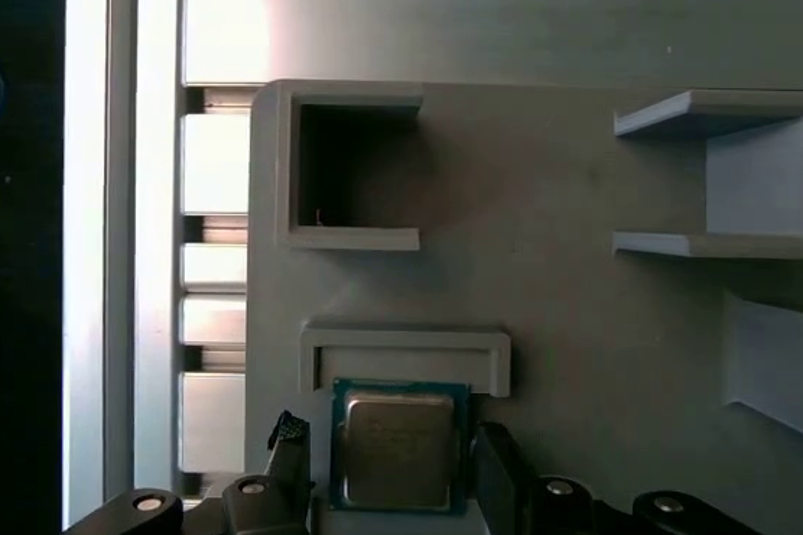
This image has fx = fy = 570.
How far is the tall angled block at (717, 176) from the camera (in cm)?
13.1
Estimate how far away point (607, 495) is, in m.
0.168
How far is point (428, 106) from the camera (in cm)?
16.8
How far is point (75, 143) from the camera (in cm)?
17.6
